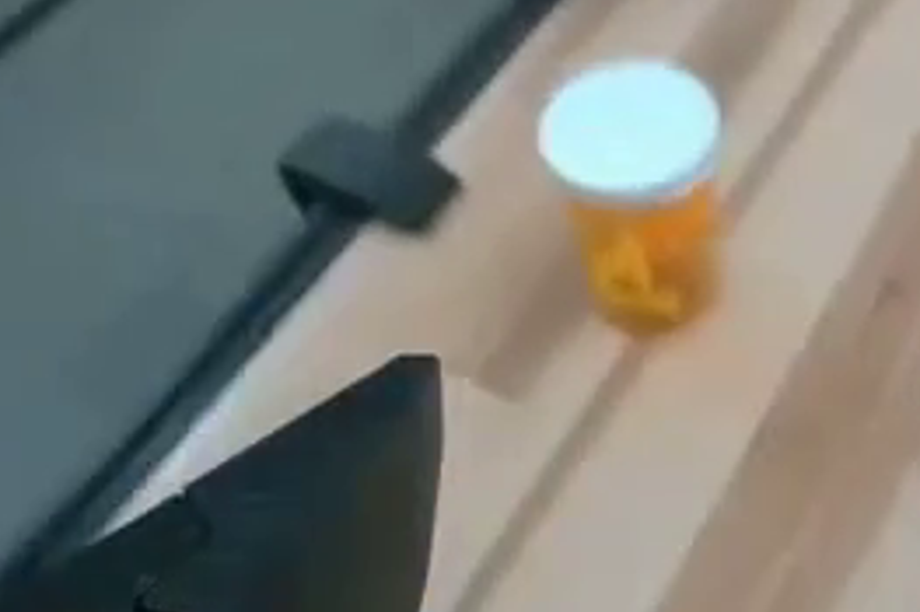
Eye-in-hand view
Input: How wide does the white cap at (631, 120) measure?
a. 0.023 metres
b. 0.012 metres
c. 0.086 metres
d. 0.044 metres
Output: d.
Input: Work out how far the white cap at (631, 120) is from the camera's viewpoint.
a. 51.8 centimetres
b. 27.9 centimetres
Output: b.
